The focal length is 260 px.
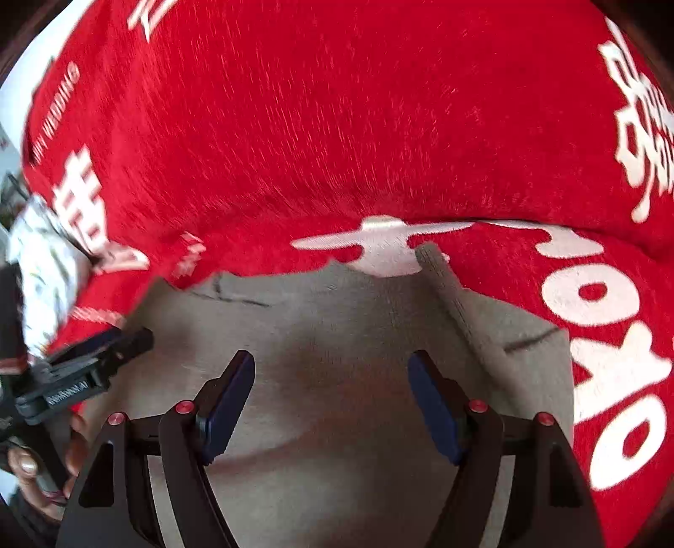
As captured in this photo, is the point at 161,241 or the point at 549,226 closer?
the point at 549,226

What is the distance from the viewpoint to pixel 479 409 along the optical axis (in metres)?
0.068

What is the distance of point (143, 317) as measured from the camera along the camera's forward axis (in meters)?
0.233

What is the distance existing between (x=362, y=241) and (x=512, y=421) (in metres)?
0.199

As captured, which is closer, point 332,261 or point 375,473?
point 375,473

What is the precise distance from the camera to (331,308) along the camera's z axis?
7.41 inches

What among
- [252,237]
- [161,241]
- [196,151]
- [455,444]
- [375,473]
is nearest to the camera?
[455,444]

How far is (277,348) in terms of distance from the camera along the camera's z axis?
0.184 meters

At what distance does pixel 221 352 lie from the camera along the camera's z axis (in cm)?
19.6

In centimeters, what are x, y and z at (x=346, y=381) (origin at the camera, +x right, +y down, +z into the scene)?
(0.9, 5.8, 15.3)

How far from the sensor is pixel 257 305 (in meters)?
0.217

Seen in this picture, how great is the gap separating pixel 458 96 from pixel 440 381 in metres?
0.162

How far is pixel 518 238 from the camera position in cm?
19.6

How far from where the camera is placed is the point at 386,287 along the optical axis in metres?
0.181

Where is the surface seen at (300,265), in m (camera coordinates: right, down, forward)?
(-0.029, -0.021, 0.244)

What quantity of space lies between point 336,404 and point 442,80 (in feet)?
0.698

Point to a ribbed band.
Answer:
(455, 295)

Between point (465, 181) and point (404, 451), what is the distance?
0.181 meters
